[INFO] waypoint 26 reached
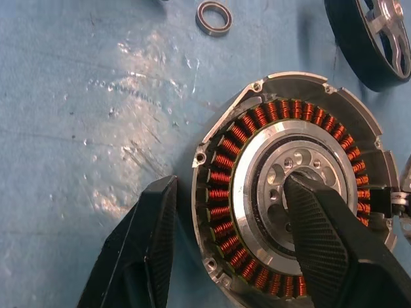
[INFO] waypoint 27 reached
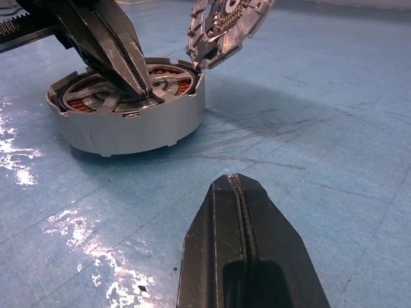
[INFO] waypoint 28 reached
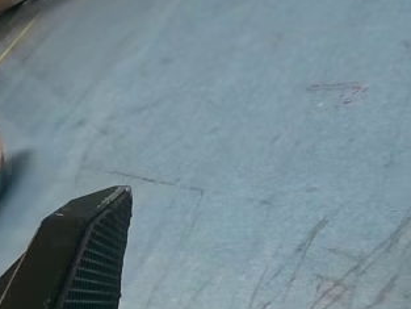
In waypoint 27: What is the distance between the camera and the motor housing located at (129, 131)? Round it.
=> I'd say 0.13 m.
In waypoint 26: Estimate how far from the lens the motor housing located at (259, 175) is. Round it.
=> Approximately 0.10 m.
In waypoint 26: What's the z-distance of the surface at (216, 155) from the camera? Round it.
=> 0.10 m, roughly.
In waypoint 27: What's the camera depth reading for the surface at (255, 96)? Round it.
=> 0.20 m from the camera.
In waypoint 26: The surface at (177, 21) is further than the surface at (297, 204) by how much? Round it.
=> 0.04 m behind.
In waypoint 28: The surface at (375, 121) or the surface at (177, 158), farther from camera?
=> The more distant is the surface at (177, 158).
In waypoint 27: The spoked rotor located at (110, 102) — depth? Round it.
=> It's about 0.14 m away.
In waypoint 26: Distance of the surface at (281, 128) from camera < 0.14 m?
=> Yes
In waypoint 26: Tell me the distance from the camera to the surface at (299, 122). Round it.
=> It's roughly 0.11 m from the lens.
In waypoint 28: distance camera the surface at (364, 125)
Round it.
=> 0.18 m or so.
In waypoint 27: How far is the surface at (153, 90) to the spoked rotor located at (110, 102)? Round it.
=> approx 0.03 m
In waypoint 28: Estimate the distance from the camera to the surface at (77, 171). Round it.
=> Around 0.30 m.
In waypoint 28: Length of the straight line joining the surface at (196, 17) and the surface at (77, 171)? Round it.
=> ~0.13 m
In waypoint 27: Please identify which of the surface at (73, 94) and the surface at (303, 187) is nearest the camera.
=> The surface at (303, 187) is in front.
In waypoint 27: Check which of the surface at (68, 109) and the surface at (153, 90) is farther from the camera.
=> I'd go with the surface at (153, 90).
